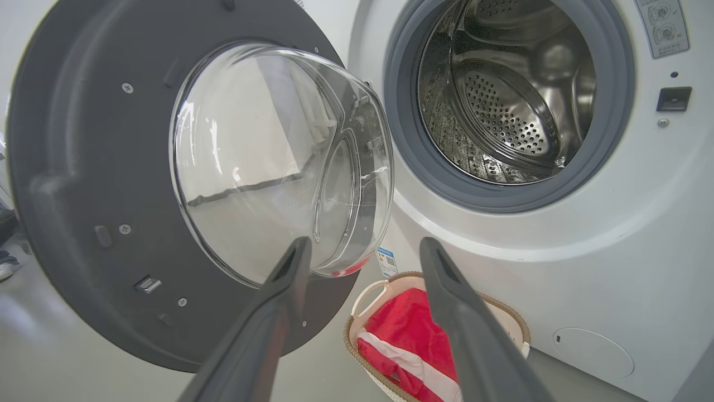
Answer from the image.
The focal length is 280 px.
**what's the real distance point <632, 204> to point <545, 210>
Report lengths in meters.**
About 0.09 m.

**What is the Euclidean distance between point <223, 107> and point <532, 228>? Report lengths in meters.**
About 0.42 m.

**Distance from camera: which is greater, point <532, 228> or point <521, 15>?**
Point <521, 15>.

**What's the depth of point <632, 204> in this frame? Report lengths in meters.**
About 0.29 m.

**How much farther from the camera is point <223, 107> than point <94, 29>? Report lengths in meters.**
About 0.07 m.

